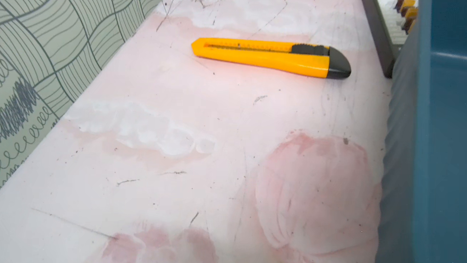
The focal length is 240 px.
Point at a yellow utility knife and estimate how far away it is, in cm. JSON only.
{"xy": [311, 60], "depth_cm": 22.6}
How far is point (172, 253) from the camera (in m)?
0.16
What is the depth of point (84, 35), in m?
0.29
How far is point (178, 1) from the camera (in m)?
0.32
